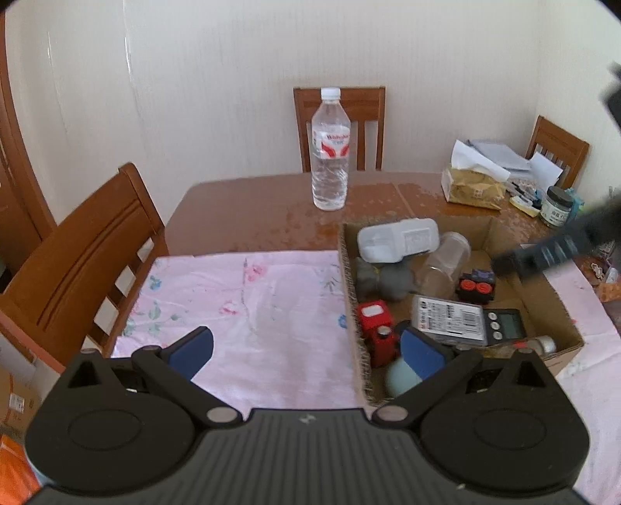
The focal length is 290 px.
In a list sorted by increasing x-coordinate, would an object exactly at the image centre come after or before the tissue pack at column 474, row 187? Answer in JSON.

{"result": "before"}

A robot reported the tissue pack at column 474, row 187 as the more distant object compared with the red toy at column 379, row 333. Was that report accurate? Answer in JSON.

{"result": "yes"}

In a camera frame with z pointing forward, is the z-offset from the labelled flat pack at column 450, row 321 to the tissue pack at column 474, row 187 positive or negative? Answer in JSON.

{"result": "positive"}

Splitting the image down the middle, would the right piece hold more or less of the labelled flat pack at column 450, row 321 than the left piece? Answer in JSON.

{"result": "more"}

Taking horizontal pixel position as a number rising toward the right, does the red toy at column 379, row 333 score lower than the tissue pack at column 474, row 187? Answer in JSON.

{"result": "yes"}

